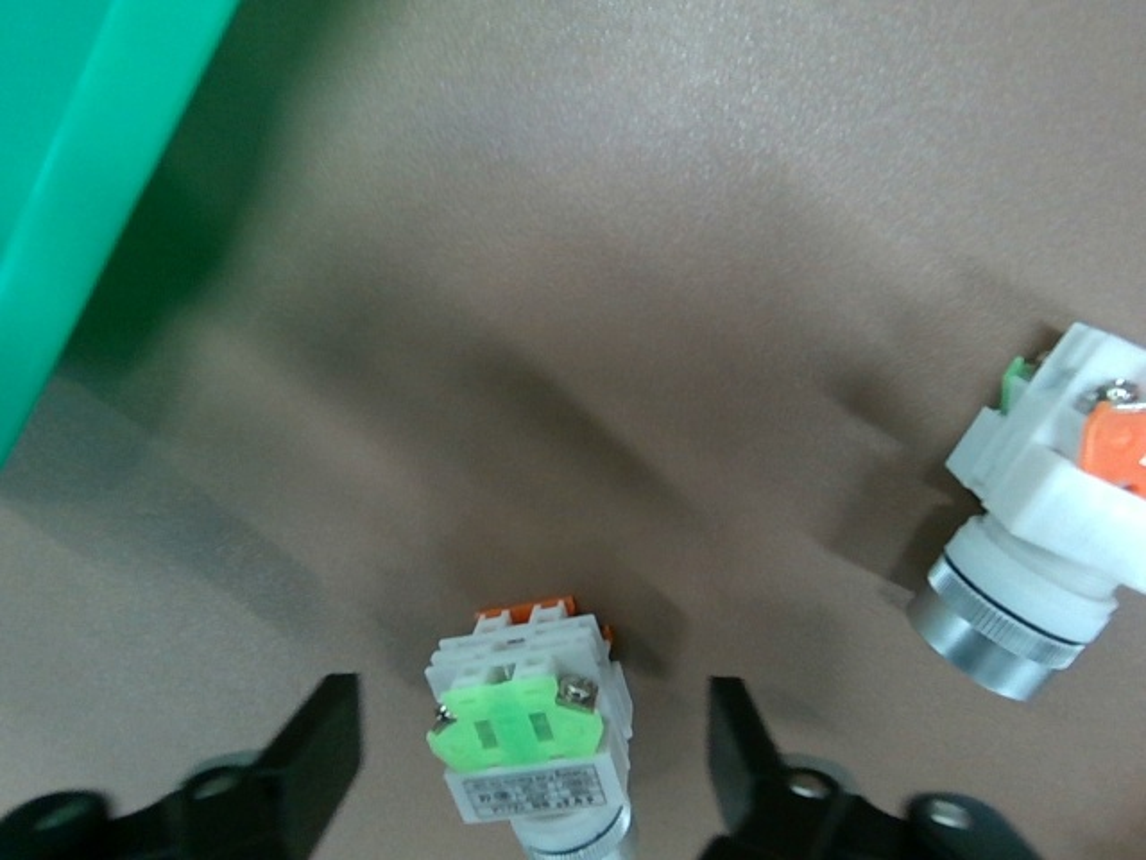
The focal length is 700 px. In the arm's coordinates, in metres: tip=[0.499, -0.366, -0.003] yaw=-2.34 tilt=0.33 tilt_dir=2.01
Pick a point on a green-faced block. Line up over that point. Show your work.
Green-faced block: at (527, 749)
Going straight down, the gripper lands at: (535, 700)
Error right in the image ≈ 0.001 m
Error up in the image ≈ 0.002 m
Image right, in the arm's axes = (cos(yaw), sin(yaw)) = (cos(-2.34), sin(-2.34)) = (-0.696, -0.718)
Image up, in the arm's axes = (-sin(yaw), cos(yaw)) = (0.718, -0.696)
Move = error right × image right + error up × image up = 0.001 × (-0.696, -0.718) + 0.002 × (0.718, -0.696) = (0.001, -0.002) m
Goal = tip + move = (0.499, -0.366) + (0.001, -0.002) = (0.500, -0.368) m
Distance to move = √(0.001² + (-0.002)²) = 0.002 m
Already lined up (within 0.02 m)? 0.002 < 0.02, so yes
